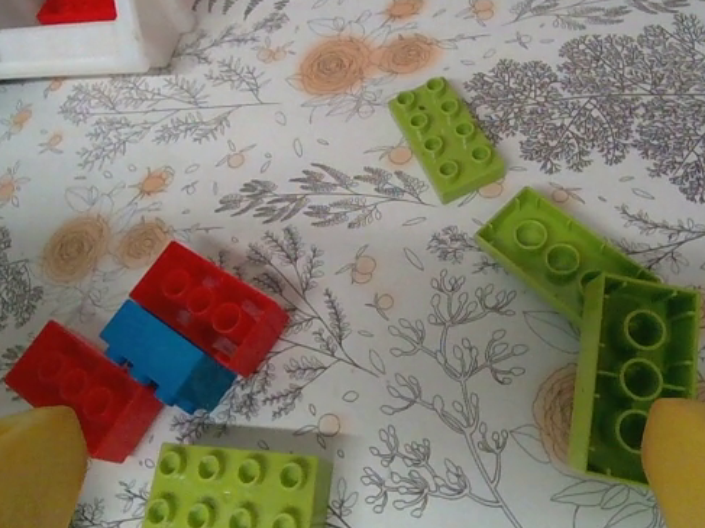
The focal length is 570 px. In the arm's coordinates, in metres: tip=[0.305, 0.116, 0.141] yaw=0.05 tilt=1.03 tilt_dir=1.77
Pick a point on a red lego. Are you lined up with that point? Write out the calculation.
Red lego: at (61, 369)
Spot straight below the gripper: (454, 508)
Offset right in the picture ≈ -0.156 m
Offset up in the picture ≈ 0.056 m
Picture right, in the arm's axes = (cos(yaw), sin(yaw)) = (cos(0.05), sin(0.05)) = (0.999, 0.050)
Picture up, in the arm's axes = (-sin(yaw), cos(yaw)) = (-0.050, 0.999)
Move = offset right · picture right + offset up · picture up = -0.156 · (0.999, 0.050) + 0.056 · (-0.050, 0.999) = (-0.159, 0.048) m
Target = tip + move = (0.305, 0.116) + (-0.159, 0.048) = (0.146, 0.164) m
Length of the move = √((-0.159)² + 0.048²) = 0.166 m
Lined up (within 0.02 m)? 0.166 ≥ 0.02, so no
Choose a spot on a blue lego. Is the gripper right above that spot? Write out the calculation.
Blue lego: at (190, 381)
Spot straight below the gripper: (454, 508)
Offset right in the picture ≈ -0.092 m
Offset up in the picture ≈ 0.045 m
Picture right, in the arm's axes = (cos(yaw), sin(yaw)) = (cos(0.05), sin(0.05)) = (0.999, 0.050)
Picture up, in the arm's axes = (-sin(yaw), cos(yaw)) = (-0.050, 0.999)
Move = offset right · picture right + offset up · picture up = -0.092 · (0.999, 0.050) + 0.045 · (-0.050, 0.999) = (-0.094, 0.040) m
Target = tip + move = (0.305, 0.116) + (-0.094, 0.040) = (0.211, 0.156) m
Length of the move = √((-0.094)² + 0.040²) = 0.102 m
Lined up (within 0.02 m)? 0.102 ≥ 0.02, so no
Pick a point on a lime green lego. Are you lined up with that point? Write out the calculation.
Lime green lego: at (223, 496)
Spot straight below the gripper: (454, 508)
Offset right in the picture ≈ -0.079 m
Offset up in the picture ≈ 0.005 m
Picture right, in the arm's axes = (cos(yaw), sin(yaw)) = (cos(0.05), sin(0.05)) = (0.999, 0.050)
Picture up, in the arm's axes = (-sin(yaw), cos(yaw)) = (-0.050, 0.999)
Move = offset right · picture right + offset up · picture up = -0.079 · (0.999, 0.050) + 0.005 · (-0.050, 0.999) = (-0.079, 0.001) m
Target = tip + move = (0.305, 0.116) + (-0.079, 0.001) = (0.226, 0.117) m
Length of the move = √((-0.079)² + 0.001²) = 0.079 m
Lined up (within 0.02 m)? 0.079 ≥ 0.02, so no
